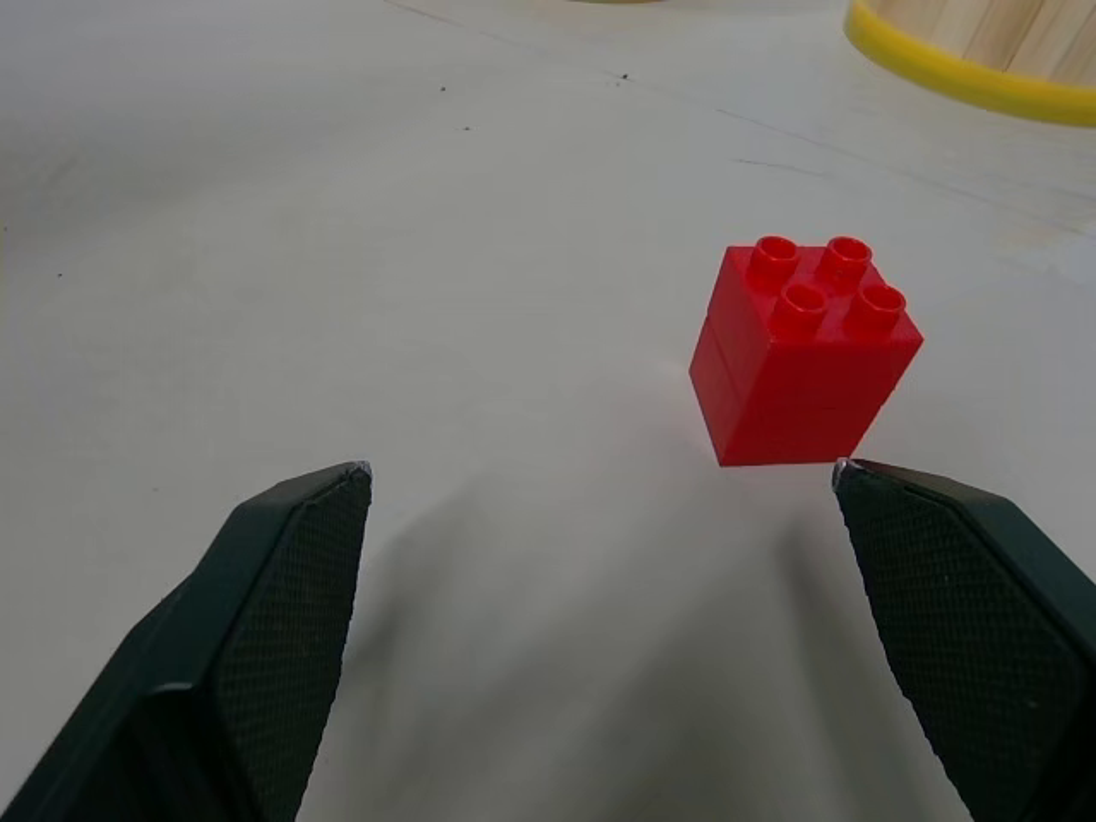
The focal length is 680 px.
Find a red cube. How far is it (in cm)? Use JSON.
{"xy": [804, 351], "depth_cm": 11.3}
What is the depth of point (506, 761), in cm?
9.6
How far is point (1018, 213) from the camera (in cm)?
21.7
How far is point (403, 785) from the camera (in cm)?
9.3
